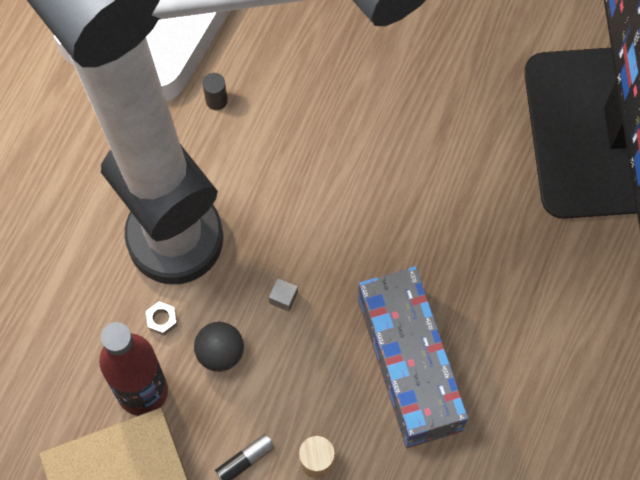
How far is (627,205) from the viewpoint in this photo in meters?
1.774

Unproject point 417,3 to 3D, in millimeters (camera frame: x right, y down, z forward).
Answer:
(84, -204, 1279)

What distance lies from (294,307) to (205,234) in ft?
0.444

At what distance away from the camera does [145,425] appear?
5.361ft

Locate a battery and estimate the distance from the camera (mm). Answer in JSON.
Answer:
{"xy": [245, 458], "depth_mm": 1663}

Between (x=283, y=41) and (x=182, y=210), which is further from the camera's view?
(x=283, y=41)

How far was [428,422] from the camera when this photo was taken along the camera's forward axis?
1627 mm

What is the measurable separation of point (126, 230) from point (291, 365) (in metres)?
0.251

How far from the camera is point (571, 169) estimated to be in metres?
1.790

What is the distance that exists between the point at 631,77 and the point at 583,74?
0.691 ft

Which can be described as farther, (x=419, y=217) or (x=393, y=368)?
(x=419, y=217)

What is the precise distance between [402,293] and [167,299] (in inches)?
11.13

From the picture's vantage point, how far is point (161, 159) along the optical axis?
1462 mm

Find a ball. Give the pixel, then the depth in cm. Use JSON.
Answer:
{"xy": [218, 346], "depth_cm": 166.9}

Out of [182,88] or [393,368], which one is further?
[182,88]

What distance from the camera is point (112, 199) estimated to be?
1.789 meters

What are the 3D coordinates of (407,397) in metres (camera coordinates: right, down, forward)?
(0.097, 0.174, 1.636)

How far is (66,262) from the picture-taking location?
176.3 cm

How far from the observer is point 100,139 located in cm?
181.6
